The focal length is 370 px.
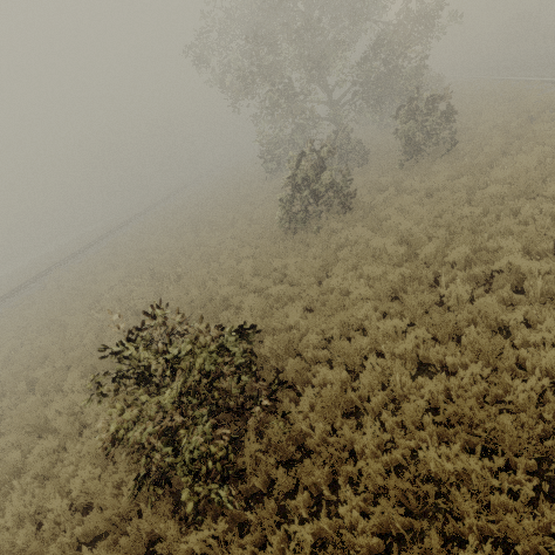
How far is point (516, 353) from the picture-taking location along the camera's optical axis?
20.3ft

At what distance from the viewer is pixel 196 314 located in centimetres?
1207

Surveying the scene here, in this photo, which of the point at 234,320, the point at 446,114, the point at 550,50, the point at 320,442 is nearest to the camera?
the point at 320,442

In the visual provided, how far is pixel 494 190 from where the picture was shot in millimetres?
11363

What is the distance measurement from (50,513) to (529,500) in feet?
24.1

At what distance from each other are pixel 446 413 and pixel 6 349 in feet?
59.9

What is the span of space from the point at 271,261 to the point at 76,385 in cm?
730

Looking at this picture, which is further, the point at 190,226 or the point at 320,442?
the point at 190,226

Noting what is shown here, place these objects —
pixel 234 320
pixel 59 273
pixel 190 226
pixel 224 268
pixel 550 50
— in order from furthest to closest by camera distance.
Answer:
1. pixel 550 50
2. pixel 59 273
3. pixel 190 226
4. pixel 224 268
5. pixel 234 320

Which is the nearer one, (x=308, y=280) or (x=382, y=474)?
(x=382, y=474)

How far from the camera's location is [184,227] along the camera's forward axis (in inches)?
1032

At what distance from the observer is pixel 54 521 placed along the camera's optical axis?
21.9ft

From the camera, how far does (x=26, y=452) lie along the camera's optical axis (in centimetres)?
912

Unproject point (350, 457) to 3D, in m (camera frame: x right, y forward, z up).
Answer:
(1.13, 5.70, -2.79)

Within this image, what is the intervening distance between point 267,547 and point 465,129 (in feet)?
67.9

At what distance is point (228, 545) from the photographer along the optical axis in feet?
16.5

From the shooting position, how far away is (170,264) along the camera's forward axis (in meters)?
19.1

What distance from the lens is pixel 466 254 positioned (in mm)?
8926

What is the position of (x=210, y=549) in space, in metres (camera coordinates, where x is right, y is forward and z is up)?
(-0.91, 4.95, -3.67)

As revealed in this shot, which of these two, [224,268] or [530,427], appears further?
[224,268]

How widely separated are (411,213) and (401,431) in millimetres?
8699

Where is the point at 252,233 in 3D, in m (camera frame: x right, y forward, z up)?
(-1.21, 18.17, 2.09)

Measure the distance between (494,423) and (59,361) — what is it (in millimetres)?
13265
